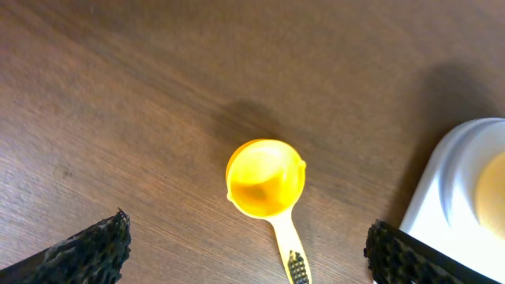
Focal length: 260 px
Prompt: Determine the left-right offset of the yellow scoop from the fingertips. I need it in mm.
Response: It comes to 12 mm to the right.

Prompt: tcp to the yellow scoop along the approach axis, how far
I need it in mm.
Response: I'd say 126 mm.

